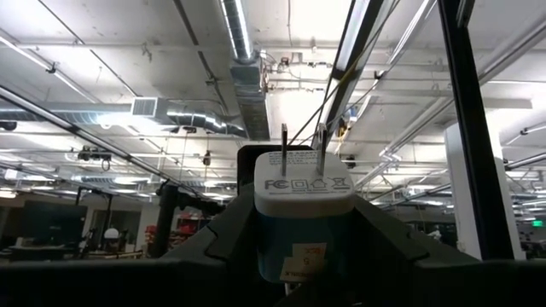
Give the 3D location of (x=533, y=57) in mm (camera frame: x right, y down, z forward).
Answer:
(2461, -939, 2609)

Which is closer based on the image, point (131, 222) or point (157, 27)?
point (157, 27)

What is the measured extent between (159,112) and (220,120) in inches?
27.70

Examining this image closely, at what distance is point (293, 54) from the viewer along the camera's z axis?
8.704 ft

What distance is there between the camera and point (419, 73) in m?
2.864

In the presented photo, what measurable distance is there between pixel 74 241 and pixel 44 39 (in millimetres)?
2334

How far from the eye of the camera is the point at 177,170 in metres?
5.233

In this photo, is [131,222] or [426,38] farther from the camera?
[131,222]

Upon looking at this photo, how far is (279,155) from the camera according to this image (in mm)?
107

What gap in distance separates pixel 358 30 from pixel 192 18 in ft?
5.258

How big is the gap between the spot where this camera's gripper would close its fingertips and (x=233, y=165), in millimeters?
5240

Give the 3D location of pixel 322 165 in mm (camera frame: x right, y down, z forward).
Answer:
(16, 3, 96)

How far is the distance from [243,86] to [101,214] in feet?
12.291

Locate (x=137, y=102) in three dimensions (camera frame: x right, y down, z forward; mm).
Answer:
(-1620, -627, 3234)

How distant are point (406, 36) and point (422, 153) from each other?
2764mm

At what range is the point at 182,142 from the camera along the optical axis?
15.173 ft

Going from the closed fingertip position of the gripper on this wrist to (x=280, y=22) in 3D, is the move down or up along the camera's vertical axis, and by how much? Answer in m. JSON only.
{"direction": "up", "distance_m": 1.156}

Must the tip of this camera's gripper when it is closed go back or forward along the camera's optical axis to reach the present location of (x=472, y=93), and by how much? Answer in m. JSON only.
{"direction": "forward", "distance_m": 0.349}

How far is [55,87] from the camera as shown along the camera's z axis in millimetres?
3285

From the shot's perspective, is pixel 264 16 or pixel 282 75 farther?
pixel 282 75

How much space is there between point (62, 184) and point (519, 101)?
267.42 inches

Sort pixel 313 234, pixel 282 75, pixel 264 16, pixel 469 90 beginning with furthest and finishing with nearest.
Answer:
pixel 282 75
pixel 264 16
pixel 469 90
pixel 313 234

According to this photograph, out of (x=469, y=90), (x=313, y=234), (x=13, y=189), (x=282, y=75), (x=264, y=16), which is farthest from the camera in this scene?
(x=13, y=189)

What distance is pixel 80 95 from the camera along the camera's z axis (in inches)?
134.33

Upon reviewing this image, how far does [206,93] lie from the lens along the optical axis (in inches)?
135.71

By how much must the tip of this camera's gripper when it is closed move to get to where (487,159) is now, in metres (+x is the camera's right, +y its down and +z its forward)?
(0.313, -0.014, 0.306)

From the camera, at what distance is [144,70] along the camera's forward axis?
308.6 centimetres
